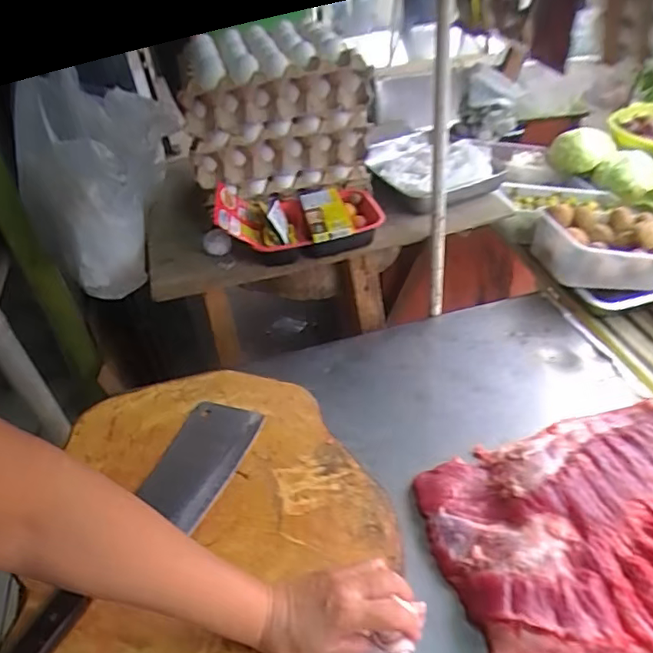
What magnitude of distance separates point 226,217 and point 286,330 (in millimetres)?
1306

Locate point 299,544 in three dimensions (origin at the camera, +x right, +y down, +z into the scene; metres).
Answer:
(-0.028, 0.226, 0.592)

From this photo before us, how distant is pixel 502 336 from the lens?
917mm

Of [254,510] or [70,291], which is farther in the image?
[70,291]

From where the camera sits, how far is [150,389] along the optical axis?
77.2cm

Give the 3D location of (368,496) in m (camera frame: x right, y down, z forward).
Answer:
(0.046, 0.188, 0.630)

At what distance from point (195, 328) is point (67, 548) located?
0.93 meters

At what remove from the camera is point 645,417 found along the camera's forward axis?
72.9 centimetres

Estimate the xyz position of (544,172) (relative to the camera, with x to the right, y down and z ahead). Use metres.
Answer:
(0.459, -0.325, 1.204)

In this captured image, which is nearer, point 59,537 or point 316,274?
point 59,537

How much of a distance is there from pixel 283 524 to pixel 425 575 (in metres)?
0.18

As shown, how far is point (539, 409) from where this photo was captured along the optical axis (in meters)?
0.80

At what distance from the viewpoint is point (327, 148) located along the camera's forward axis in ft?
3.17

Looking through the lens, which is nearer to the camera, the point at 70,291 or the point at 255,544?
the point at 255,544

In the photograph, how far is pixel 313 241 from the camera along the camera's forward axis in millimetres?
861

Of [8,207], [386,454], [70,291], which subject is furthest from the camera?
[70,291]

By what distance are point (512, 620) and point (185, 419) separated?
0.43m

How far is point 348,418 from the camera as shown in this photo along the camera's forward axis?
822 millimetres

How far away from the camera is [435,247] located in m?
0.91

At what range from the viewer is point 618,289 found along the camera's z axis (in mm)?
971

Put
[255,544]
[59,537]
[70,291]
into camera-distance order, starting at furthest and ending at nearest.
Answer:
[70,291], [255,544], [59,537]

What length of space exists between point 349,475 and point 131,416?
0.965ft

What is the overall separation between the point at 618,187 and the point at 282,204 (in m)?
0.68
